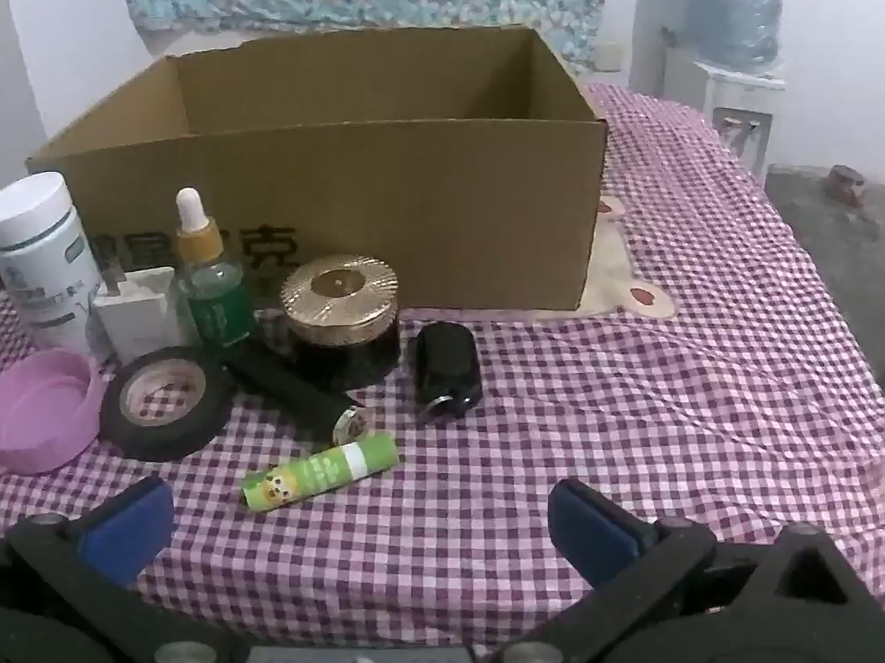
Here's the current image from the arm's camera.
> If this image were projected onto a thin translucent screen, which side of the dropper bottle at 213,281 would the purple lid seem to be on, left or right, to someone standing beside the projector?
Left
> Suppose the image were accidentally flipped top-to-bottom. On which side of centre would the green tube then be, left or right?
Left
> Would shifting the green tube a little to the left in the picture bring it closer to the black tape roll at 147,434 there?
Yes
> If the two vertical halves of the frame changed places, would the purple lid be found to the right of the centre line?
Yes
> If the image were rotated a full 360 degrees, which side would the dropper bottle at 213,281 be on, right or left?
Left
